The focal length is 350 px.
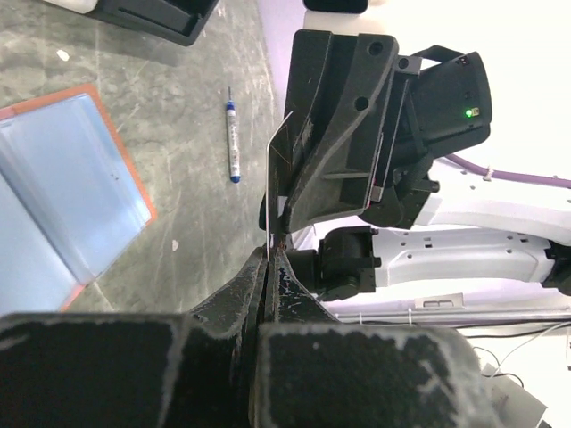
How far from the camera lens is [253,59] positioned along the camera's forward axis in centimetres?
56.8

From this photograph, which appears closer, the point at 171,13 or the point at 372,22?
the point at 372,22

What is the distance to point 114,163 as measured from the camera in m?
0.23

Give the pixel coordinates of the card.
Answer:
(276, 187)

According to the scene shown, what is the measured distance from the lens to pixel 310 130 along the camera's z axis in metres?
0.19

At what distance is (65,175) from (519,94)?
2.295 feet

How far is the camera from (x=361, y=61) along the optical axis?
0.609ft

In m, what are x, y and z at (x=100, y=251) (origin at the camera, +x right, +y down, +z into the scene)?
(-0.113, 0.021, 0.214)

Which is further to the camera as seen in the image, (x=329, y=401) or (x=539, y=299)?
(x=539, y=299)

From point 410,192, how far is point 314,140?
15.4 cm

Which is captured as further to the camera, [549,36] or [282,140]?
[549,36]

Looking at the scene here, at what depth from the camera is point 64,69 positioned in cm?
22.0

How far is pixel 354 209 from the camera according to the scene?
197mm

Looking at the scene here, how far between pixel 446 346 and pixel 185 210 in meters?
0.31

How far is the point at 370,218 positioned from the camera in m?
0.32

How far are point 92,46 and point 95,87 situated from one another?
0.099ft

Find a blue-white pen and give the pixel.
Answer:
(233,140)

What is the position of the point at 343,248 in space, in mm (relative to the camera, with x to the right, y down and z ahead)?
(76, 41, 447)

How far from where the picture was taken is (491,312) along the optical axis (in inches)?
28.95
